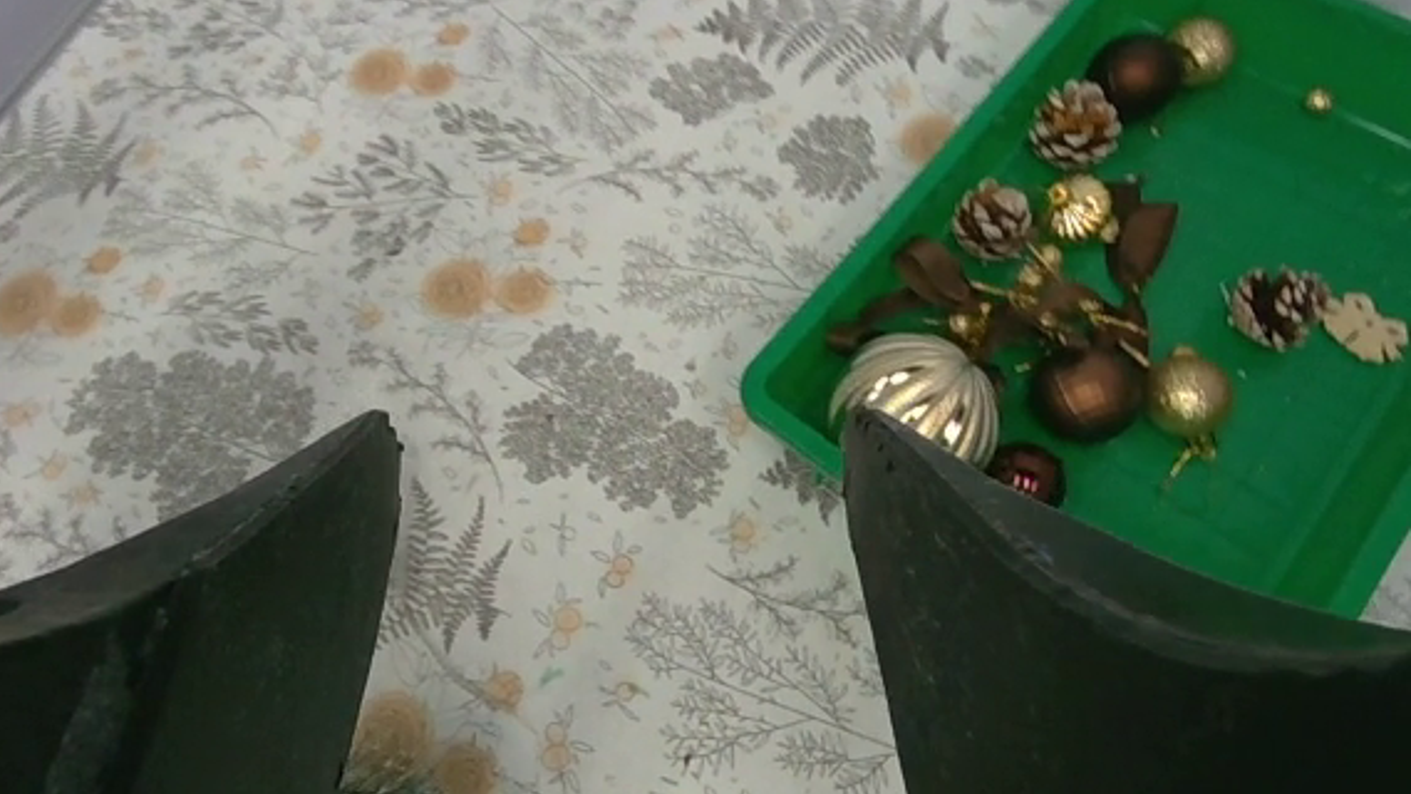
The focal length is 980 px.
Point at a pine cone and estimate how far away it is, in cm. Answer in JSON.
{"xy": [1077, 122], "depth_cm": 50.8}
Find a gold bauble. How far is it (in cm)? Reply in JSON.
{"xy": [1203, 40], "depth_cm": 52.3}
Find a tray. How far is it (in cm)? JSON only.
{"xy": [1298, 514], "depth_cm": 43.8}
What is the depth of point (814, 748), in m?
0.426
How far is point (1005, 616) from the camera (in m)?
0.086
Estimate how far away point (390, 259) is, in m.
0.576
